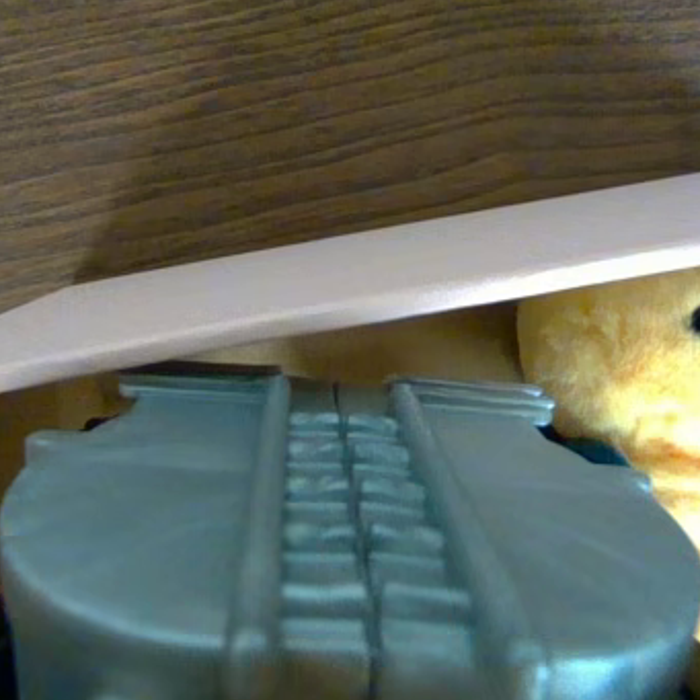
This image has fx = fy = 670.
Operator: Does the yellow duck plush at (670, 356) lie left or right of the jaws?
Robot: right
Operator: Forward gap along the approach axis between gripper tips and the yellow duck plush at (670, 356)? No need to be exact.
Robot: about 4 cm
